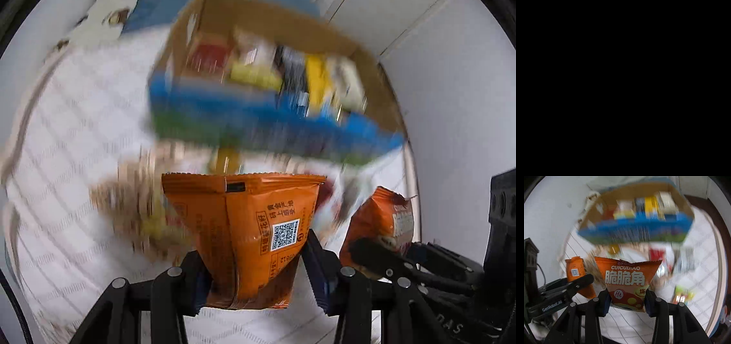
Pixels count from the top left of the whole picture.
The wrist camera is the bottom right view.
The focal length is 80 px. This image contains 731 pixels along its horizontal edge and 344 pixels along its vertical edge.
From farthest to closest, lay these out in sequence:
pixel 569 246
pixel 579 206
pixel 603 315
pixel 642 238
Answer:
pixel 579 206 → pixel 569 246 → pixel 642 238 → pixel 603 315

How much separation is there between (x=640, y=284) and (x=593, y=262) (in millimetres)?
260

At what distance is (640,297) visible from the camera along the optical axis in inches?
3.34

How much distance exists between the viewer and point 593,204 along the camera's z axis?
0.780ft

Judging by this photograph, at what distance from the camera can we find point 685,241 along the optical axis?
0.636ft

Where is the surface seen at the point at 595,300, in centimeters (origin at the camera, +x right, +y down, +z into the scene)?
(-3.3, 4.0, 7.4)

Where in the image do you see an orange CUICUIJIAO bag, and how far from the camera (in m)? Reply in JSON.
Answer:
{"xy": [627, 280], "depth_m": 0.087}

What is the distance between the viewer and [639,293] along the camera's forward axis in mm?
85

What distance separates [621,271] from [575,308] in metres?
0.066

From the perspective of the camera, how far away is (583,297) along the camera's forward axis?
312mm

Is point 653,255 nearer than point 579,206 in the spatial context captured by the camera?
Yes

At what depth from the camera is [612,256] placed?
0.910 feet

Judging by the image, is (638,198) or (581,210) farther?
(581,210)

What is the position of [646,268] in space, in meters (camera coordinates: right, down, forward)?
(0.022, 0.006, 0.086)

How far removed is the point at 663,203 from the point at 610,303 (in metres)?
0.315

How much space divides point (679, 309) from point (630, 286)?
0.196 ft

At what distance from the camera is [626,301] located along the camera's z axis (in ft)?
0.286

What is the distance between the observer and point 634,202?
0.275 metres
